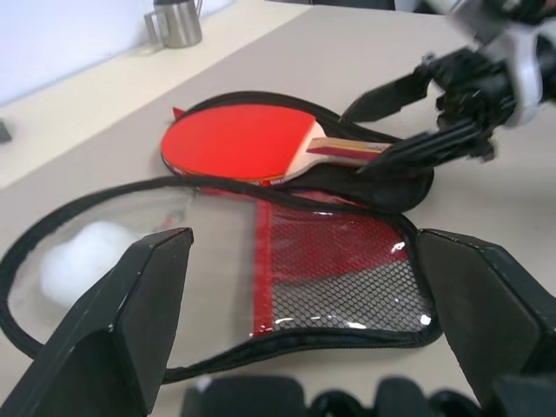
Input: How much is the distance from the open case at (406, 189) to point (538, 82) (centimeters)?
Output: 11.4 cm.
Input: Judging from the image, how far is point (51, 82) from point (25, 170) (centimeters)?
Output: 27.7 cm.
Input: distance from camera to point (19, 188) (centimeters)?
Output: 37.0 cm.
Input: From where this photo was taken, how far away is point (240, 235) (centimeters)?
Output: 28.4 cm.
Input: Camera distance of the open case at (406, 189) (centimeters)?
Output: 29.2 cm.
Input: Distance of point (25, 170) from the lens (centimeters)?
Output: 39.6 cm.
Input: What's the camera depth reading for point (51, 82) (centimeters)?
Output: 58.8 cm.
